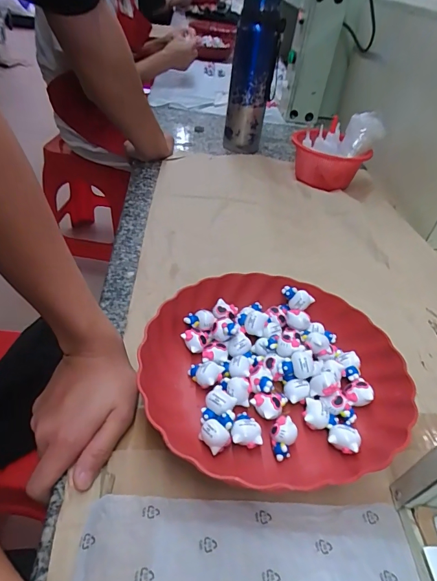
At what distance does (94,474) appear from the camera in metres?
0.284

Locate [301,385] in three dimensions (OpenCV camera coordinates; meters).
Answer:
(0.078, 0.091, 0.349)

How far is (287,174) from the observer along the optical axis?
764mm

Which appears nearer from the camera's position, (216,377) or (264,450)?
(264,450)

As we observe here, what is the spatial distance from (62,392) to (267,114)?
1.005 metres

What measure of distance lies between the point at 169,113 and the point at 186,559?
3.539 ft

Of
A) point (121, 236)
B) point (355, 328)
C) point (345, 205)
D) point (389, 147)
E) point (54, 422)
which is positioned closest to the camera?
point (54, 422)

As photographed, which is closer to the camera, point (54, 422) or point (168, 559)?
point (168, 559)

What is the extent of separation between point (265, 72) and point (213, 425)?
2.399 feet

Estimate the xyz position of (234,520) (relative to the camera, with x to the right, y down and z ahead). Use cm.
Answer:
(1.2, 17.1, 26.8)

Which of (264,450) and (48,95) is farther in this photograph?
(48,95)

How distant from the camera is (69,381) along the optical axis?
1.044 ft

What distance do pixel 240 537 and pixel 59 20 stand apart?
0.623 meters

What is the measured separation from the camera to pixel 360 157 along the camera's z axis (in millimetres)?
721

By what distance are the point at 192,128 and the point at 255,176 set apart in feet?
1.197

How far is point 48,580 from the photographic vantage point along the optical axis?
0.778ft

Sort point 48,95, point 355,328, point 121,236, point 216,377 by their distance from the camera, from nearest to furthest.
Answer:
point 216,377
point 355,328
point 121,236
point 48,95

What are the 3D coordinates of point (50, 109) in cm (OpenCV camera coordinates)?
(-62.7, -67.5, 142.6)

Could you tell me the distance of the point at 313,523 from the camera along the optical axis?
0.273 metres

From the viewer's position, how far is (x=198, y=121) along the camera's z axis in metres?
1.043

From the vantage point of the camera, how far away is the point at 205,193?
670 millimetres

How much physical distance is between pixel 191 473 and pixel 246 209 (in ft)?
1.501

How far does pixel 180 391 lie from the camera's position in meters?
0.349
